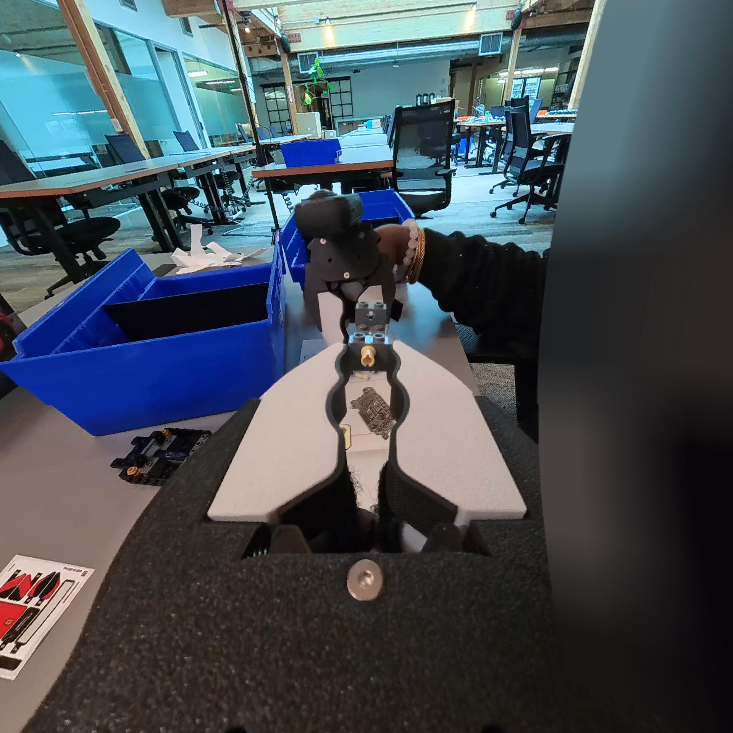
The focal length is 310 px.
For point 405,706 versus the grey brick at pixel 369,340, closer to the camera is point 405,706.
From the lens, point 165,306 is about 0.365 metres away.
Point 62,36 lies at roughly 3.898 metres from the camera.
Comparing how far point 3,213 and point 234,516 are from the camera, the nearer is point 234,516.
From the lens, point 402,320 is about 0.437 metres away.
